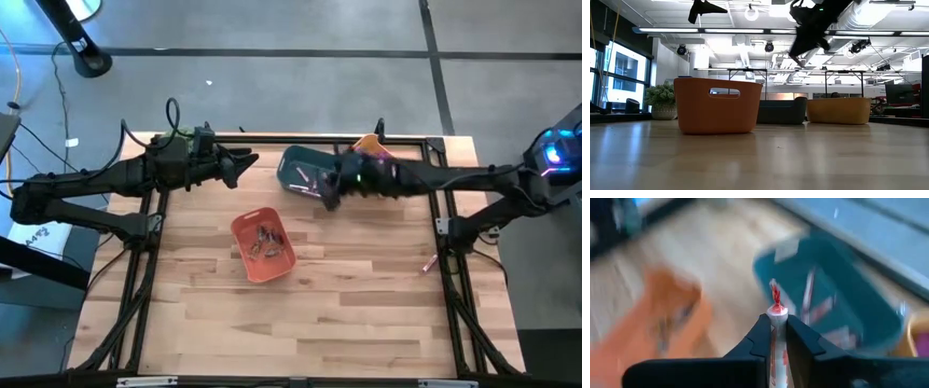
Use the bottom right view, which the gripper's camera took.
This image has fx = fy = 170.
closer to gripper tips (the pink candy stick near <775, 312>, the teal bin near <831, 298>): pink candy stick
